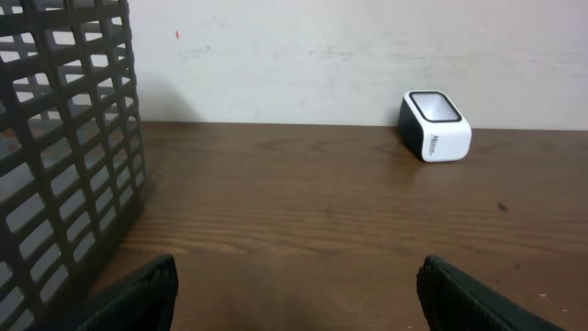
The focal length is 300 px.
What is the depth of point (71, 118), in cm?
21.5
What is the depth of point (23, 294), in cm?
19.2
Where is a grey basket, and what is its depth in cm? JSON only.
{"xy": [72, 165], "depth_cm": 22.4}
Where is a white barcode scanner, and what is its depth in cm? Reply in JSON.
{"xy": [434, 127], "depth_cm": 47.3}
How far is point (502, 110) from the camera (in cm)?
62.2
